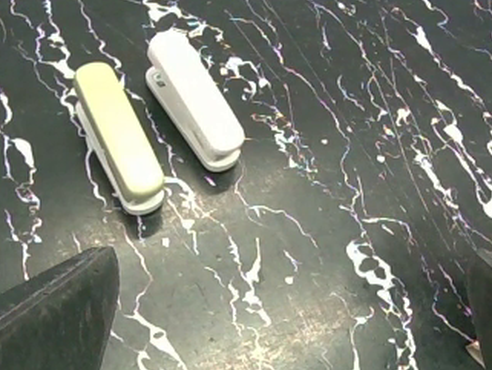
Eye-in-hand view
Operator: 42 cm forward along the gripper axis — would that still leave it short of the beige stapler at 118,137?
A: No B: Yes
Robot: A: No
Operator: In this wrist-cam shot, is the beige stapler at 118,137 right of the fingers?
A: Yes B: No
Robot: B: No
